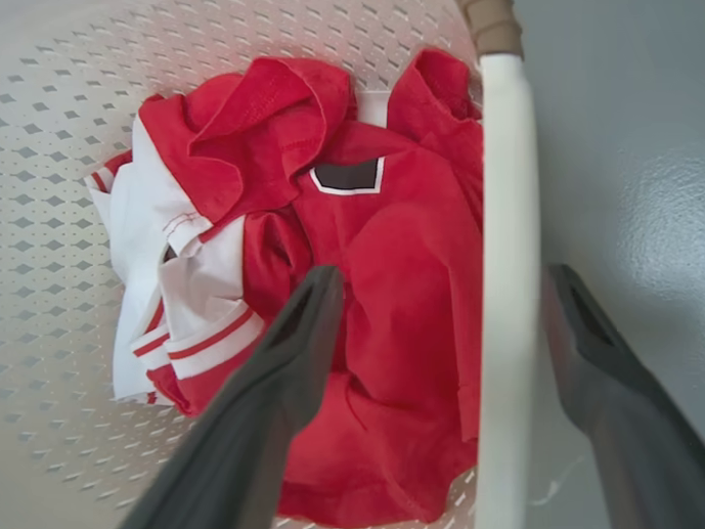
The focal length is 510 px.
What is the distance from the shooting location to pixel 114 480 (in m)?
0.249

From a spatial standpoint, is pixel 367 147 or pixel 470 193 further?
pixel 367 147

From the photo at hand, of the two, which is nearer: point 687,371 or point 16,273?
point 687,371

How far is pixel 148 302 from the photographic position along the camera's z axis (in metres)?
0.254

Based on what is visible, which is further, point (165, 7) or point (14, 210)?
point (14, 210)

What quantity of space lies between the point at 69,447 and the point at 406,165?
21.3 cm

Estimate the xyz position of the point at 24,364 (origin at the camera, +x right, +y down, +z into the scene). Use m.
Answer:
(-0.165, 0.051, 0.277)

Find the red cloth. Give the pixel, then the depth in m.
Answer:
(389,281), 0.179 m

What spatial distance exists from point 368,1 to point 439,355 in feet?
0.410

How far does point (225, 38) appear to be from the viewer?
21.6 centimetres

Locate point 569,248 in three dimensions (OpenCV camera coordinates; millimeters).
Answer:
(97, -7, 214)

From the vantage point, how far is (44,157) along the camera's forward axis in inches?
10.84

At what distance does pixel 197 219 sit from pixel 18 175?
10.3 cm

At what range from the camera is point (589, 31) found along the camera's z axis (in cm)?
20.5

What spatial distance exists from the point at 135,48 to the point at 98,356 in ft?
0.553

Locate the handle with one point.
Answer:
[508, 281]

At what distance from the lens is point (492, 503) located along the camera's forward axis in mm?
91

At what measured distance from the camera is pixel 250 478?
0.067 metres

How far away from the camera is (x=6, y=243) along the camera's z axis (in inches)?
10.81
